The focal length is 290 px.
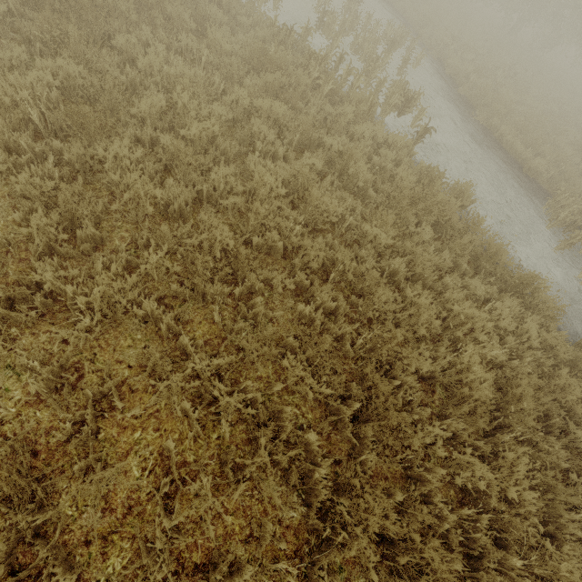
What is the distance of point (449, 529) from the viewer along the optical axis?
10.2ft

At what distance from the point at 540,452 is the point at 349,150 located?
5352mm

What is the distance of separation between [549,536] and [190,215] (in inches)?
237

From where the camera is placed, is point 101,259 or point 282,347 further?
point 282,347

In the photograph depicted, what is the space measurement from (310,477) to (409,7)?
887 inches

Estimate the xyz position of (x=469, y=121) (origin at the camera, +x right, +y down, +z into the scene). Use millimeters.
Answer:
(6692, -6352, 10898)

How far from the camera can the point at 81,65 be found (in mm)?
4480

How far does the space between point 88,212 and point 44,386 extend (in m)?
1.86

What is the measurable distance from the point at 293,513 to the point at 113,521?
1.55 m

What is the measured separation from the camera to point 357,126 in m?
6.11

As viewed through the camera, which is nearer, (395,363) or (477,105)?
(395,363)

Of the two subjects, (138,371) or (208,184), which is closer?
(138,371)

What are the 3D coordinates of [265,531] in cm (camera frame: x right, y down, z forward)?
(-23, 212, 256)

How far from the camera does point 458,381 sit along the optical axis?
14.3 ft

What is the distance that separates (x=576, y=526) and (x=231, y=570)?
12.5 feet

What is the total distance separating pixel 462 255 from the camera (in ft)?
17.3

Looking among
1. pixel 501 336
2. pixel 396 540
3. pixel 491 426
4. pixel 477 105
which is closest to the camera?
pixel 396 540

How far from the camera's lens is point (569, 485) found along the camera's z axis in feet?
12.6

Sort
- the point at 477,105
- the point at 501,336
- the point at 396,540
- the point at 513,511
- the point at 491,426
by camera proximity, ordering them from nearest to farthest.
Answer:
1. the point at 396,540
2. the point at 513,511
3. the point at 491,426
4. the point at 501,336
5. the point at 477,105

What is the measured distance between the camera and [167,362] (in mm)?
2826

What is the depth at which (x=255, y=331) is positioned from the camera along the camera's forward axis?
359 centimetres

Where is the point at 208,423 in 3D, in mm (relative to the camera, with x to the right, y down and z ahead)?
(-826, 1328, 2920)

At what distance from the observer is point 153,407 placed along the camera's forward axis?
111 inches
